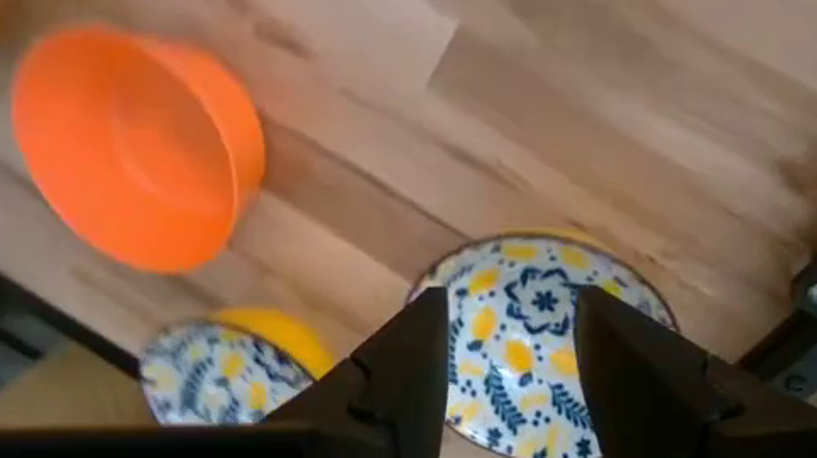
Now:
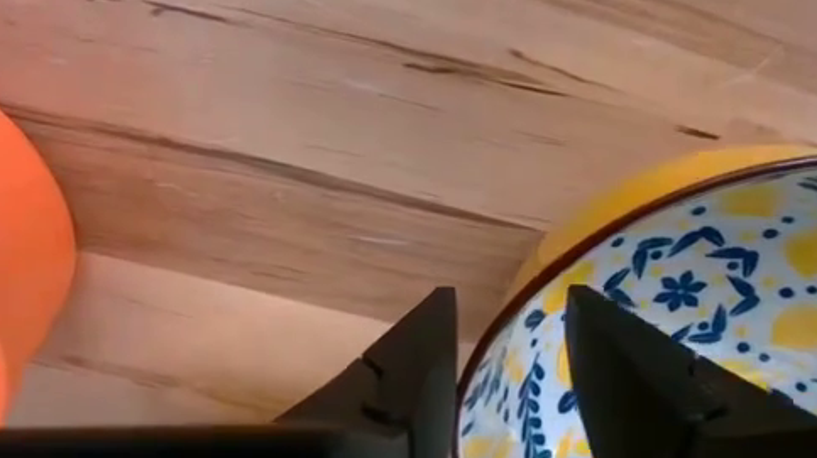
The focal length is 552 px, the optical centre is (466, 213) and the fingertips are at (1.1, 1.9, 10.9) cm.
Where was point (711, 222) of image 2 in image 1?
[559, 265]
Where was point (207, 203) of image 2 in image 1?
[329, 182]
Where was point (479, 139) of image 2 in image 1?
[466, 193]
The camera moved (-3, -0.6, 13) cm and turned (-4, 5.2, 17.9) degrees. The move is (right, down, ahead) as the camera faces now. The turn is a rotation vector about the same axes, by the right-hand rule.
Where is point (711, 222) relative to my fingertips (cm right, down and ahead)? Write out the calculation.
Same point in image 1: (559, 265)
Lens distortion: small
Without the rotation = (559, 265) rotated by (4, -5.2, -17.9) degrees = (514, 204)
Shift in x = 514 - 711 = -197 px
Pixels from centre = 514 - 466 = 48 px
Depth = (focal length × move right - pixels from centre × move ahead) / shift = (552 × (-3) - 48 × 13) / (-197) = (-1656 - 624) / (-197) = -2280 / (-197) = 11.6 cm
Right of the camera = (x - centre x) × depth / focal length = (711 - 466) × 11.6 / 552 = 5.1 cm
Down from the camera = (y - centre y) × depth / focal length = (222 - 213) × 11.6 / 552 = 0.2 cm
Offset = (right, down, depth) - fingertips = (5.1, 0.2, 11.6) - (1.1, 1.9, 10.9) = (4.0, -1.7, 0.7) cm
Would closing now pinch that exact spot? maybe
